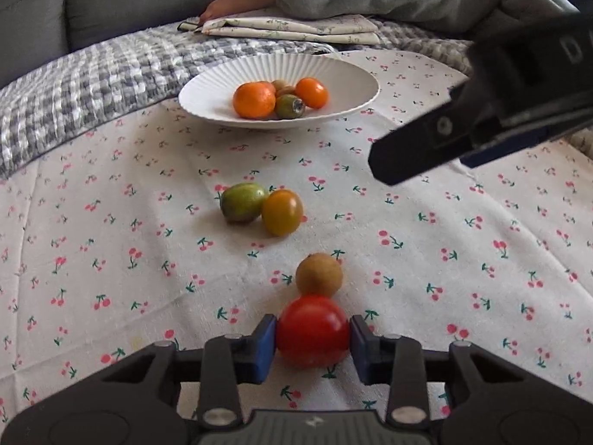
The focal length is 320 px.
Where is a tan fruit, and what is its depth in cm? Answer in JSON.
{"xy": [318, 272], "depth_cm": 17.5}
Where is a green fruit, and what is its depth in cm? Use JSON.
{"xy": [242, 200], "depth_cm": 21.9}
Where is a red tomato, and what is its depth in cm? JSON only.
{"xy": [312, 337], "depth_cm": 13.8}
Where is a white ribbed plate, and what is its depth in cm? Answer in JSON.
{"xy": [206, 95], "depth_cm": 32.2}
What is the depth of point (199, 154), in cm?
28.9
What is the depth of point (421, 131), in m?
0.093
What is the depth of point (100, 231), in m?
0.227
